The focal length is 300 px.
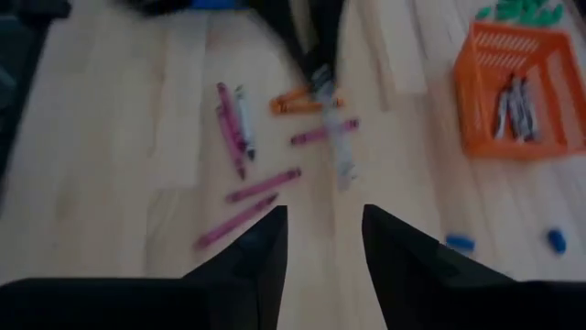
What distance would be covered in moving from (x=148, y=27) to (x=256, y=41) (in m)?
0.141

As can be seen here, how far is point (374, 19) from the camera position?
40.1cm

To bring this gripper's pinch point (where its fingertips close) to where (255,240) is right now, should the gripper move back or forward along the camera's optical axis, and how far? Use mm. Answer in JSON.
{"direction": "back", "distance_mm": 33}

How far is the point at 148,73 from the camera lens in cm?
35.4

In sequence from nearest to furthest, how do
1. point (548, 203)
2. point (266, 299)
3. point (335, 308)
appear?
point (266, 299)
point (335, 308)
point (548, 203)

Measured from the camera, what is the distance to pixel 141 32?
377 millimetres

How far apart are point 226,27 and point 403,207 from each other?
30.9 cm

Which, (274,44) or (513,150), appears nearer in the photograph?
(513,150)

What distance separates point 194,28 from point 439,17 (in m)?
0.330

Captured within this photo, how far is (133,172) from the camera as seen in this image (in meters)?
0.310

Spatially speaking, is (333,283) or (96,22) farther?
(96,22)

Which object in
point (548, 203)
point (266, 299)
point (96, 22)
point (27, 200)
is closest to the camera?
point (266, 299)

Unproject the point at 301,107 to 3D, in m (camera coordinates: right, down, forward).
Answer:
(0.007, -0.067, 0.341)

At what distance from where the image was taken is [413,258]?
0.224ft

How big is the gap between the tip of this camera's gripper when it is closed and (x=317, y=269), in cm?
19.2

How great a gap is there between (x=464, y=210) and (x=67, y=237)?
399 mm

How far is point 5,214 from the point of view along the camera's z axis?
289mm

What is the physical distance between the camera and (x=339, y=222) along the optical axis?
30.1 cm

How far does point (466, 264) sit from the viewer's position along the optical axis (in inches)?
2.54

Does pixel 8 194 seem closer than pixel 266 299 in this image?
No

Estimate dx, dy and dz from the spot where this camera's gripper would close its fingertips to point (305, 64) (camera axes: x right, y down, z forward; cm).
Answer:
(-0.4, -8.0, 7.0)

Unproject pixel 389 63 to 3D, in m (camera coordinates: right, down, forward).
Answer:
(0.119, -0.130, 0.375)

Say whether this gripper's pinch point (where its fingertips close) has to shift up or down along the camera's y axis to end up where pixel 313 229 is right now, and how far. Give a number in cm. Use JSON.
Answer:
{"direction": "down", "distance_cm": 4.4}

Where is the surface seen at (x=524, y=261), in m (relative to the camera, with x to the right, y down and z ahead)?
(0.228, 0.095, 0.294)

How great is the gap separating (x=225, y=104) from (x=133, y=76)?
0.395 feet

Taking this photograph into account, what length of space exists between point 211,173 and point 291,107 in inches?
4.54

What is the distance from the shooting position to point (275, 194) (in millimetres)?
306
